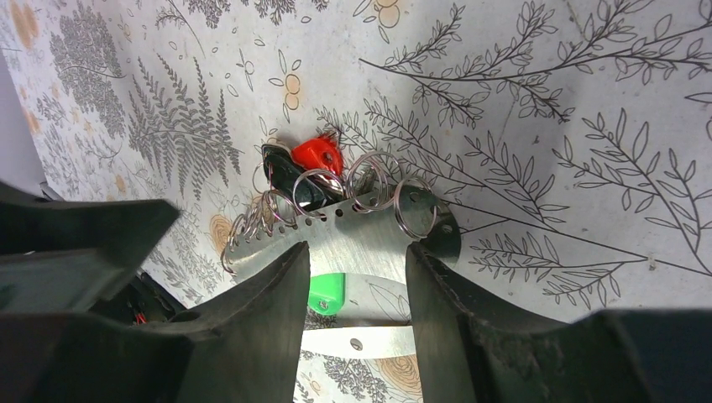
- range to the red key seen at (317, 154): 164 millimetres
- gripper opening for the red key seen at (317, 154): 15 millimetres
